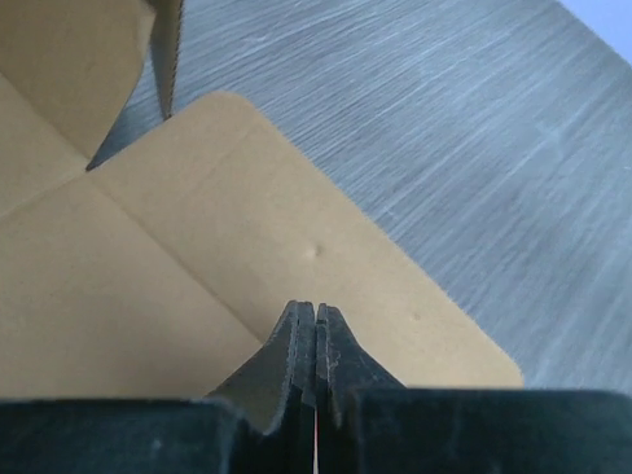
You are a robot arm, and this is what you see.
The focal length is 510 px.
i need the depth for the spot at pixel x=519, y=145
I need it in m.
0.283 metres
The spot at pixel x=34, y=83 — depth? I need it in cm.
18.8 centimetres
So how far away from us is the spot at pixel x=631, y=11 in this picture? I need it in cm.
37.3 centimetres
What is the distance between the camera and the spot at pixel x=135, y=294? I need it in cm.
17.3 centimetres
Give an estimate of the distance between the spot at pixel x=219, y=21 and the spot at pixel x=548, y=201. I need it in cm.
19.4 centimetres
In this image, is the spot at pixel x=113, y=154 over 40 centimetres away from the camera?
no
